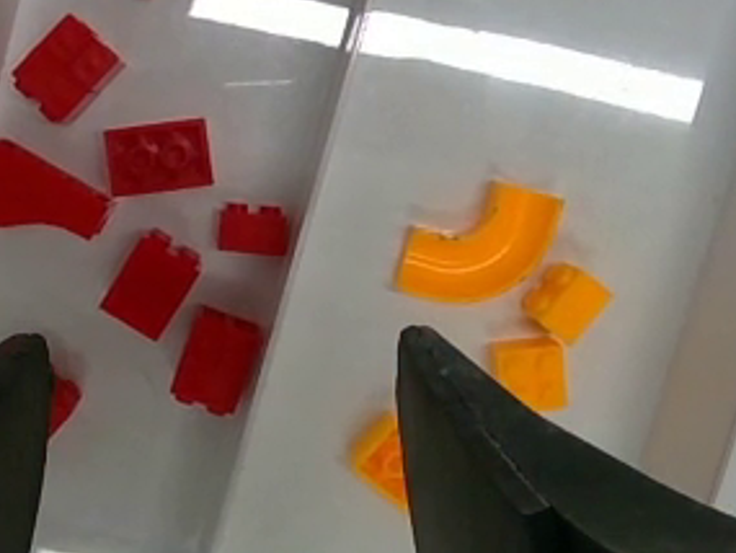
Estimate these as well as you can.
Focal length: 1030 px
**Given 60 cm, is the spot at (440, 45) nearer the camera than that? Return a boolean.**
true

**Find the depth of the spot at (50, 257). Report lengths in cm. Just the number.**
24.1

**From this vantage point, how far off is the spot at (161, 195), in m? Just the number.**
0.240

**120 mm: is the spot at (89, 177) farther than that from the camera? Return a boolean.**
true

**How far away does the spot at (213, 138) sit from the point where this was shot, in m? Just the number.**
0.242

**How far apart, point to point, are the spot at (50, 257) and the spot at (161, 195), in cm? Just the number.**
3.1

